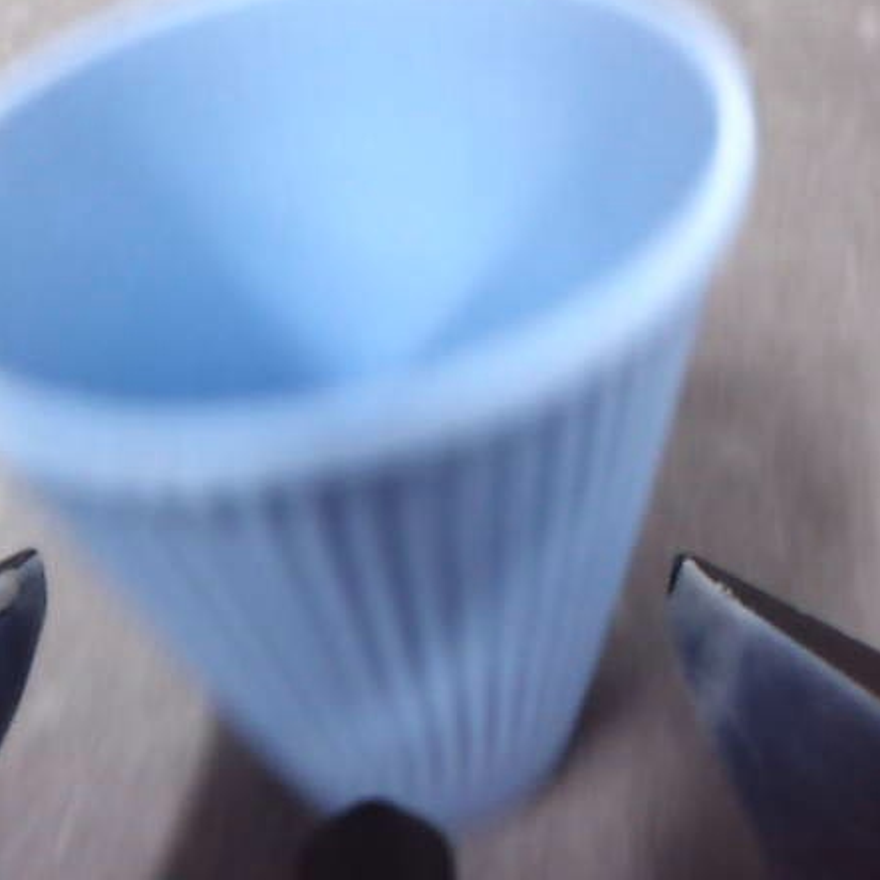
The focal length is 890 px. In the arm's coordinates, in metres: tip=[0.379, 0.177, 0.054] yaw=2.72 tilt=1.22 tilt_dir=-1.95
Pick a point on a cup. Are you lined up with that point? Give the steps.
Cup: pixel (328, 366)
Going straight down, the gripper lands at: (385, 710)
Gap right in the image ≈ -0.004 m
Gap up in the image ≈ 0.030 m
Image right, in the arm's axes = (cos(yaw), sin(yaw)) = (cos(2.72), sin(2.72)) = (-0.912, 0.409)
Image up, in the arm's axes = (-sin(yaw), cos(yaw)) = (-0.409, -0.912)
Move = gap right · image right + gap up · image up = -0.004 · (-0.912, 0.409) + 0.030 · (-0.409, -0.912) = (-0.009, -0.029) m
Goal = tip + move = (0.379, 0.177) + (-0.009, -0.029) = (0.370, 0.148) m
Length of the move = √((-0.009)² + (-0.029)²) = 0.030 m
Lined up (within 0.02 m)? 0.030 ≥ 0.02, so no
